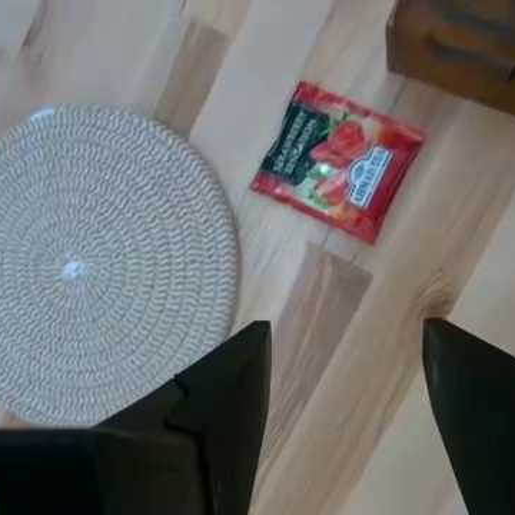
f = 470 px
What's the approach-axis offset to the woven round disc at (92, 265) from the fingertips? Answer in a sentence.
For the fingertips to be even with the woven round disc at (92, 265), the arm must advance 15.7 cm.
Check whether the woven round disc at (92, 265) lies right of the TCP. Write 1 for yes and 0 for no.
0
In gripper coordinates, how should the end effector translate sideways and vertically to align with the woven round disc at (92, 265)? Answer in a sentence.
The in-plane displacement from the gripper axis to the woven round disc at (92, 265) amounts to 13.7 cm left and 3.9 cm down.
